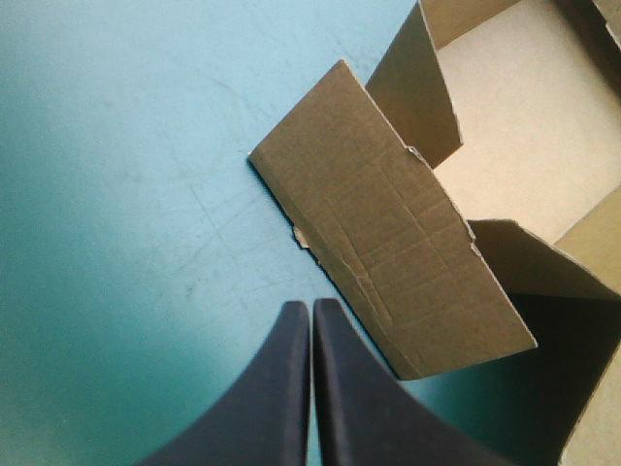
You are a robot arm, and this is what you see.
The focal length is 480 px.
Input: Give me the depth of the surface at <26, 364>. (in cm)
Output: 26.6cm
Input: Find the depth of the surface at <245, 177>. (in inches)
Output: 12.9in
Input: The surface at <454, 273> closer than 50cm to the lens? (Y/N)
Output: Y
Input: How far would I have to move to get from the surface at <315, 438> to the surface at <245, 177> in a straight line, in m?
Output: 0.171m
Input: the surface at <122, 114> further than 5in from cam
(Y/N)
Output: Y
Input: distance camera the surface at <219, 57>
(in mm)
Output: 346mm
